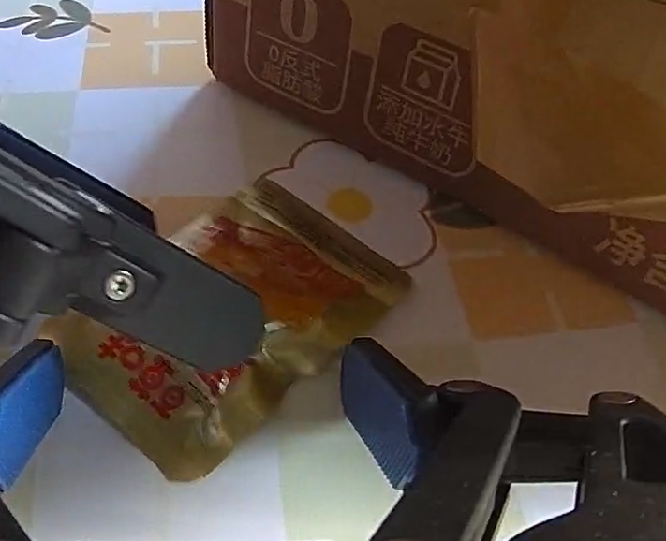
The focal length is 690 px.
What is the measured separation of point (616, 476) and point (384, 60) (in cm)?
14.6

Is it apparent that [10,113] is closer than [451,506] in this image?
No

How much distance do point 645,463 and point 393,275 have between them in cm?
11.7

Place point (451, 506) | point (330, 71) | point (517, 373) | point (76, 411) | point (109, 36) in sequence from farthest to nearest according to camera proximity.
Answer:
point (109, 36) → point (330, 71) → point (517, 373) → point (76, 411) → point (451, 506)

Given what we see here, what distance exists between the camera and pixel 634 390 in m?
0.179

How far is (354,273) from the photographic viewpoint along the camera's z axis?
0.194m

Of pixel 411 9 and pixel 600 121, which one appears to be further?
pixel 411 9

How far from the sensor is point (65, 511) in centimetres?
14.1

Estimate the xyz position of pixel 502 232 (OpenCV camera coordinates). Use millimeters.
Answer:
(52, -11, 211)

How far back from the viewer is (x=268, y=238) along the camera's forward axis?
19.8 cm

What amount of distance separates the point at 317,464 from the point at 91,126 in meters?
0.137

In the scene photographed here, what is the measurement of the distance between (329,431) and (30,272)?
97mm

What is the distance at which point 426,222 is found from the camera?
21.0 centimetres

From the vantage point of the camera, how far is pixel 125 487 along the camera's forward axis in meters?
0.147

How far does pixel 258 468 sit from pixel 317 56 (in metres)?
0.120

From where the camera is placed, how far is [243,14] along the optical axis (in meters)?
0.209

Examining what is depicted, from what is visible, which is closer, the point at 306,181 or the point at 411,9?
the point at 411,9

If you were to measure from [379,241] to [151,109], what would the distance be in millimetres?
92

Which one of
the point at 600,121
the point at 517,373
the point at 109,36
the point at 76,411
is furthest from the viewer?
the point at 109,36

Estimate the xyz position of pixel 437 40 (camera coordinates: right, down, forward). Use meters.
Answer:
(0.029, -0.060, 0.179)

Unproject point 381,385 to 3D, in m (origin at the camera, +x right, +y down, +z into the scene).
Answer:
(0.008, 0.019, 0.116)

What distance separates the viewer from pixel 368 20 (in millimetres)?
185

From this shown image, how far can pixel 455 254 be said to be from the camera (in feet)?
0.668
